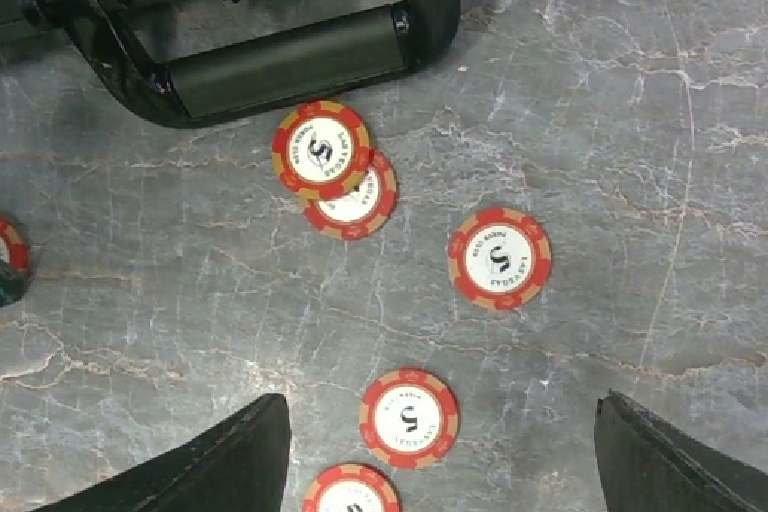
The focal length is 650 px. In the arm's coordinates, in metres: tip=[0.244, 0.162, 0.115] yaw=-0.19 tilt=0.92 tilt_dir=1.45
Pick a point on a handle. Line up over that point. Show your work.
Handle: at (343, 54)
Where the gripper would land: (469, 381)
Offset right in the image ≈ -0.045 m
Offset up in the image ≈ 0.124 m
Image right, in the arm's axes = (cos(yaw), sin(yaw)) = (cos(-0.19), sin(-0.19)) = (0.982, -0.189)
Image up, in the arm's axes = (-sin(yaw), cos(yaw)) = (0.189, 0.982)
Move = offset right × image right + offset up × image up = -0.045 × (0.982, -0.189) + 0.124 × (0.189, 0.982) = (-0.021, 0.130) m
New position = tip + move = (0.244, 0.162) + (-0.021, 0.130) = (0.223, 0.292) m
Distance to move = √((-0.021)² + 0.130²) = 0.132 m
Lined up already (within 0.02 m)? 0.132 ≥ 0.02, so no
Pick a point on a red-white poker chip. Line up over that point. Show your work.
Red-white poker chip: at (410, 411)
Where the gripper would land: (469, 381)
Offset right in the image ≈ -0.023 m
Offset up in the image ≈ -0.012 m
Image right, in the arm's axes = (cos(yaw), sin(yaw)) = (cos(-0.19), sin(-0.19)) = (0.982, -0.189)
Image up, in the arm's axes = (-sin(yaw), cos(yaw)) = (0.189, 0.982)
Move = offset right × image right + offset up × image up = -0.023 × (0.982, -0.189) + (-0.012) × (0.189, 0.982) = (-0.025, -0.007) m
New position = tip + move = (0.244, 0.162) + (-0.025, -0.007) = (0.219, 0.155) m
Distance to move = √((-0.025)² + (-0.007)²) = 0.026 m
Lined up already (within 0.02 m)? 0.026 ≥ 0.02, so no
